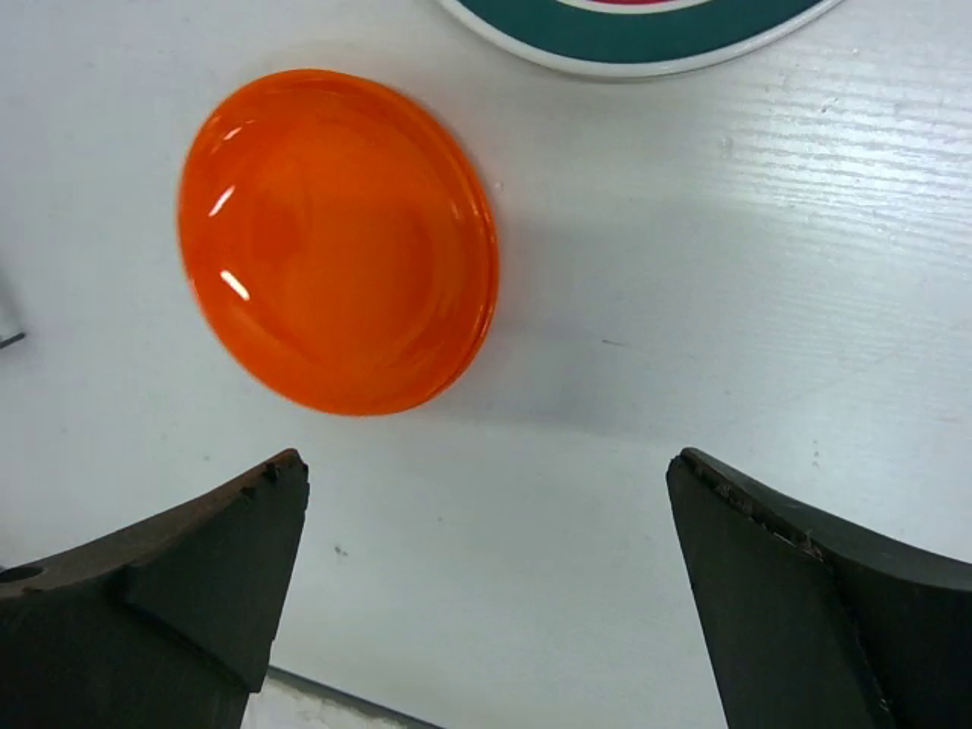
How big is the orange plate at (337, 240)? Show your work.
Actual size ≈ 15.2 cm
Edges: (337, 73), (337, 413)
Size in pixels = 413 - 73 = 340 px
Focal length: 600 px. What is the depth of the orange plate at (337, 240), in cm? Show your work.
Depth = focal length × actual size / size in pixels = 600 × 15.2 / 340 = 26.8 cm
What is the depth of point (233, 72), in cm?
26.3
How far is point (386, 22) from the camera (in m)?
0.237
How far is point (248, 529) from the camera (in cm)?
11.2
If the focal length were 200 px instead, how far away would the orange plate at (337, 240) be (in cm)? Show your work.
Depth = focal length × actual size / size in pixels = 200 × 15.2 / 340 = 8.9 cm
